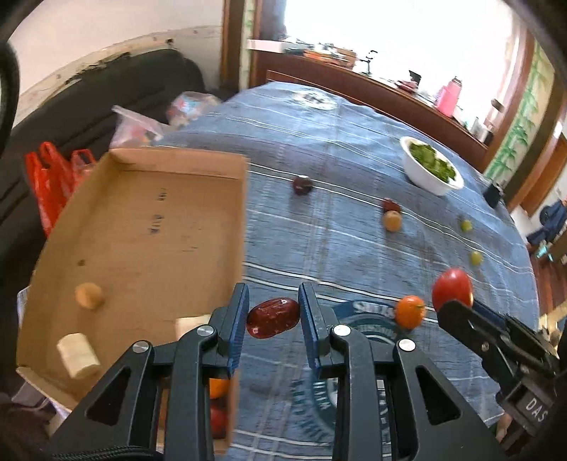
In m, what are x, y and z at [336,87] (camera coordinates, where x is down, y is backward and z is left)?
(-0.598, -0.730, -0.264)

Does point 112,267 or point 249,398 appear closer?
point 249,398

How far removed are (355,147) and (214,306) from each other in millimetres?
371

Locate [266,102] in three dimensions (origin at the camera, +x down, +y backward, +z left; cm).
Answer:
(-31.0, -45.6, 1.5)

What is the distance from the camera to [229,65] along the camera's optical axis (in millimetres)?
1055

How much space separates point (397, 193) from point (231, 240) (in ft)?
0.866

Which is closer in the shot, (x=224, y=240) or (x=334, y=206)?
(x=224, y=240)

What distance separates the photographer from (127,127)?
64.9cm

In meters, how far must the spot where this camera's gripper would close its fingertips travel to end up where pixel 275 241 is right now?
0.106

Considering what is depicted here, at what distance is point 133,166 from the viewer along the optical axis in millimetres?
252

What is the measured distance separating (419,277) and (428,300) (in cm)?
3.1

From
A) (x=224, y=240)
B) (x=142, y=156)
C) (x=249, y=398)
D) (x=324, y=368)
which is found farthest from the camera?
(x=142, y=156)

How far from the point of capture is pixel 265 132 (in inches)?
14.59

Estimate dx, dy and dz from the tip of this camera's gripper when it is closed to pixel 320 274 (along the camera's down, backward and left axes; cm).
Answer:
(0.7, -8.3, -4.8)

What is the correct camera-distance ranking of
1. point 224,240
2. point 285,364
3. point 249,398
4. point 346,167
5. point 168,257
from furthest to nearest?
1. point 346,167
2. point 224,240
3. point 168,257
4. point 285,364
5. point 249,398

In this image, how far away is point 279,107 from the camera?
44.9 cm

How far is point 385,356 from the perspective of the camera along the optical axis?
0.065 meters

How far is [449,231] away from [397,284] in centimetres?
17.7

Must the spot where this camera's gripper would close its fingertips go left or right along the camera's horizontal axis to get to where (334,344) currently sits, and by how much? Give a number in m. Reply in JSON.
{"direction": "right", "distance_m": 0.024}

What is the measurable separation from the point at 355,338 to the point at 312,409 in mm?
121

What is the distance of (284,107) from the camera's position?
451 mm

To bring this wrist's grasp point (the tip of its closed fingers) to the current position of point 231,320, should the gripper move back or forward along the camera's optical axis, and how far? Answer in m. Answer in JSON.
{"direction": "back", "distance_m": 0.043}

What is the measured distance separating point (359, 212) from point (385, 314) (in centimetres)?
13.7

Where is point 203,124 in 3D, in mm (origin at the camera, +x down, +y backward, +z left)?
(-201, -359, 129)

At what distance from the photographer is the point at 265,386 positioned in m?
0.144

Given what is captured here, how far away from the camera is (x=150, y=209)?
224 mm

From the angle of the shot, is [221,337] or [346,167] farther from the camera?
[346,167]
